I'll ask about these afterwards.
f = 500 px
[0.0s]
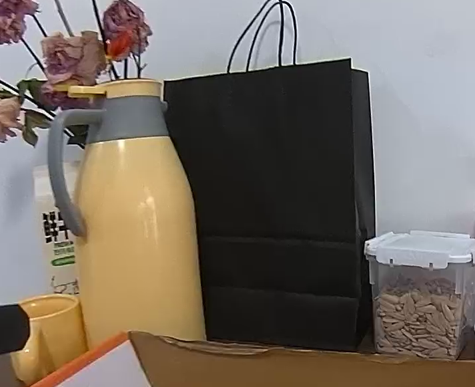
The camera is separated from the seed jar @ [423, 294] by 48.0 centimeters.
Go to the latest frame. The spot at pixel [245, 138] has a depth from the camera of 58.5 centimeters.
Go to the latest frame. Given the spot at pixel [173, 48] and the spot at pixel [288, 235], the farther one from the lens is the spot at pixel [173, 48].
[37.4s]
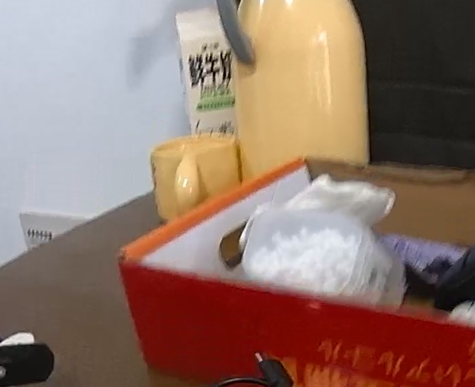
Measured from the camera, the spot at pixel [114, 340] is 31.3 centimeters away.
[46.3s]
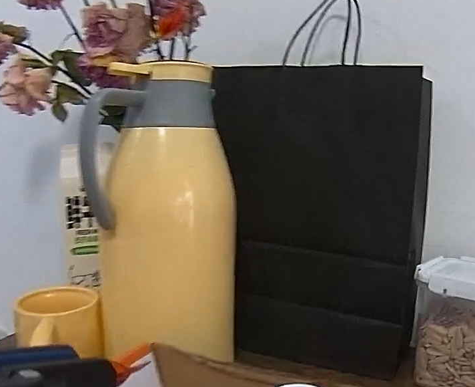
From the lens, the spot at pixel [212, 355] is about 47.4 centimeters away.
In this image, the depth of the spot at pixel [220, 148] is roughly 48.3 centimeters.
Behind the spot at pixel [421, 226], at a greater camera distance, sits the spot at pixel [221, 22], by 16.5 centimeters.
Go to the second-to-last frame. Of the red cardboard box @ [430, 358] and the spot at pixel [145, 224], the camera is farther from the spot at pixel [145, 224].
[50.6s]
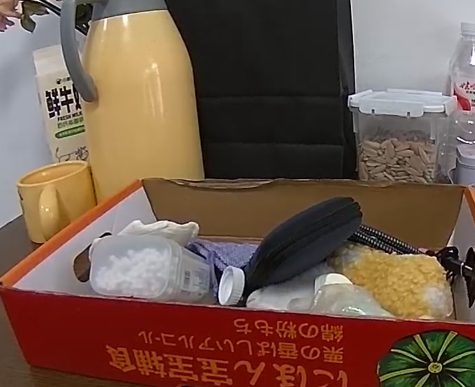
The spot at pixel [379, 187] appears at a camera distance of 44.0 centimeters.
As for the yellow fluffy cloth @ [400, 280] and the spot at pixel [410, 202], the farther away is the spot at pixel [410, 202].
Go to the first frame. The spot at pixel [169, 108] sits 63.4 centimeters from the camera.
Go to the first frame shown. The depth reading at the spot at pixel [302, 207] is 55.1 centimeters.
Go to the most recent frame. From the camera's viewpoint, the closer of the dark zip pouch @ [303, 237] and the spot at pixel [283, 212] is the dark zip pouch @ [303, 237].
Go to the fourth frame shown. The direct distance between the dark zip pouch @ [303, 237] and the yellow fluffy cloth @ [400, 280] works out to 6.8 centimeters.
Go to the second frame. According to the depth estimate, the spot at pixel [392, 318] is 17.4 centimeters from the camera.
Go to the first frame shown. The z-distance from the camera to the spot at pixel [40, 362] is 45.5 centimeters.
